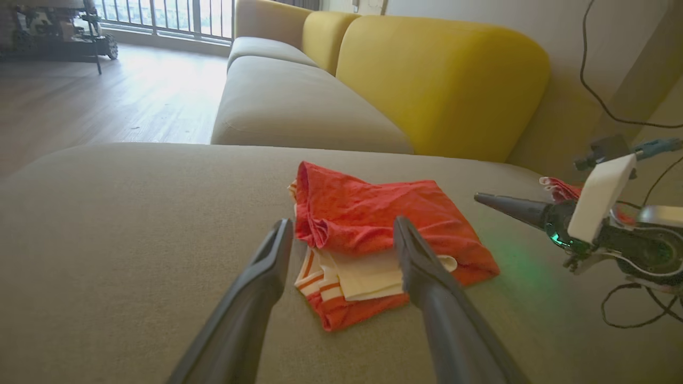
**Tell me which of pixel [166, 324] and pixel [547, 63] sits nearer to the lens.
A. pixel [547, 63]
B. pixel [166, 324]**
B. pixel [166, 324]

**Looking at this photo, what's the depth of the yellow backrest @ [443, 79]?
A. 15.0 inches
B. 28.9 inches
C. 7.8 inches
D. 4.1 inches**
B. 28.9 inches

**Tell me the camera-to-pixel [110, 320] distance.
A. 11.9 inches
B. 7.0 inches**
B. 7.0 inches

